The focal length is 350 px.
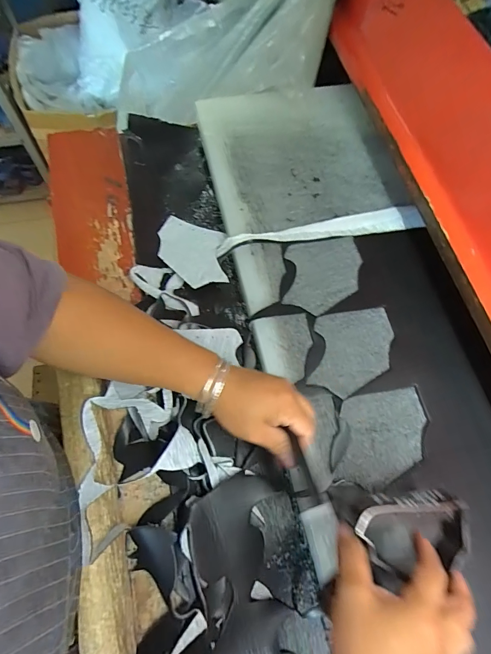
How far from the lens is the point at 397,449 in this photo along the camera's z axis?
1.351ft

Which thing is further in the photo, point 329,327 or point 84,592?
point 329,327

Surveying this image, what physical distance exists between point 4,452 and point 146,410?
0.179 m

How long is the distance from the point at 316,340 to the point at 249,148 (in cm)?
32.4

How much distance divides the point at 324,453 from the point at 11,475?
0.998 feet

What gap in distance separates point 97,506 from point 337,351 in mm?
320

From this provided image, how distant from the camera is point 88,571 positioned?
0.331 m

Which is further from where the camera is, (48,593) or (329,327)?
(329,327)

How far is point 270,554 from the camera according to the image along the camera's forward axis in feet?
1.299

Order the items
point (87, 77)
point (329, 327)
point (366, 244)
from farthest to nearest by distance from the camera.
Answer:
point (87, 77) > point (366, 244) > point (329, 327)

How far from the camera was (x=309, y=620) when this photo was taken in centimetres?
38.1

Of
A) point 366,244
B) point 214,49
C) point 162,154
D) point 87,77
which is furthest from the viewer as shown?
point 87,77

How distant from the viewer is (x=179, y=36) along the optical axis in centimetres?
70.6

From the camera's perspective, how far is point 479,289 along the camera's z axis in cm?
41.6

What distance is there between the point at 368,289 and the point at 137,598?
1.466 ft

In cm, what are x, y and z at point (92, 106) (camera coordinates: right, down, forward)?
(-47.7, -69.0, 110.7)

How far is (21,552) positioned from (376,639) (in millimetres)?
246

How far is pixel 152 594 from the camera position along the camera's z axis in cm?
36.1

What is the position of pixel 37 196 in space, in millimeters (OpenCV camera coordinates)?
(-836, -527, 1427)

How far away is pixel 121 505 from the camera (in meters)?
0.386

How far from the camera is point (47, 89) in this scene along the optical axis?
1.116m

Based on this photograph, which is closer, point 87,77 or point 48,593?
point 48,593

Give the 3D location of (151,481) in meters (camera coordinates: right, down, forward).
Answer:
(-0.106, 0.173, 0.398)
